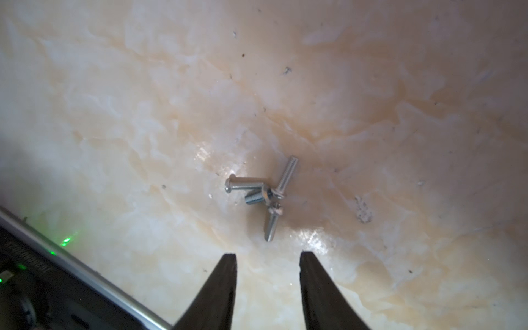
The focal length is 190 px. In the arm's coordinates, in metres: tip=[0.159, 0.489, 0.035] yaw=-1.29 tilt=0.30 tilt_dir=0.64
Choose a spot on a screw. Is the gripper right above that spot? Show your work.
Screw: at (275, 208)
Spot straight below the gripper: (269, 241)
Offset right in the image ≈ 0.003 m
Offset up in the image ≈ 0.022 m
Image right, in the arm's axes = (cos(yaw), sin(yaw)) = (cos(-1.29), sin(-1.29)) = (0.277, -0.961)
Image up, in the arm's axes = (-sin(yaw), cos(yaw)) = (0.961, 0.277)
Move = offset right · image right + offset up · image up = 0.003 · (0.277, -0.961) + 0.022 · (0.961, 0.277) = (0.022, 0.003) m
Goal = tip + move = (0.159, 0.489) + (0.022, 0.003) = (0.181, 0.492) m
Length of the move = √(0.022² + 0.003²) = 0.022 m
Lined up (within 0.02 m)? 0.022 ≥ 0.02, so no
